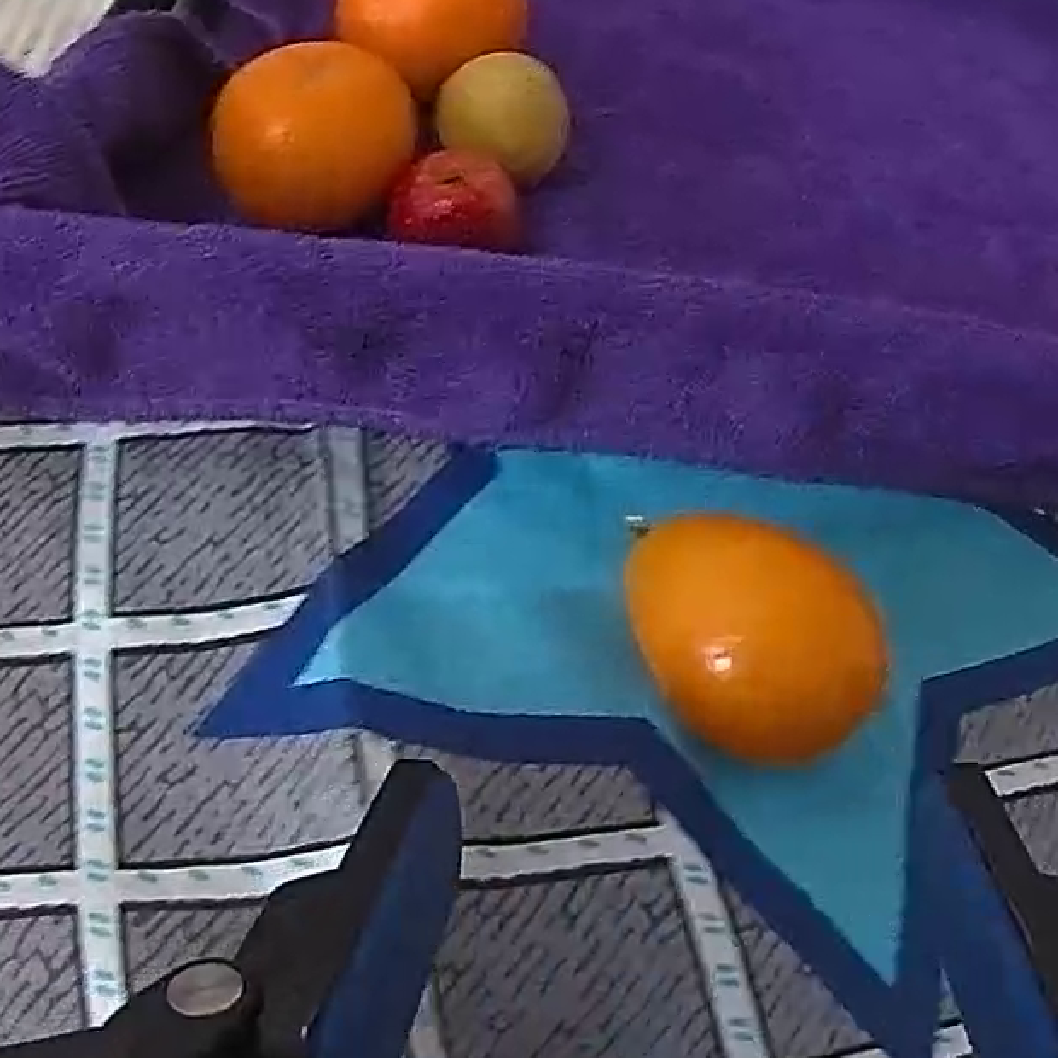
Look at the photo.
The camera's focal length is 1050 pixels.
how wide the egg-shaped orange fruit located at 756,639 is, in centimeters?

3.2

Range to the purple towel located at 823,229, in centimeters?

22.4

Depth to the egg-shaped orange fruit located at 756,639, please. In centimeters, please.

14.0

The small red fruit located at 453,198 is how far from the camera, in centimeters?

17.5

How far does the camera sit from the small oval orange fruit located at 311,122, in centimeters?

16.8

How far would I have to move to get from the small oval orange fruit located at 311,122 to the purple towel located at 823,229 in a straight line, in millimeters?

111

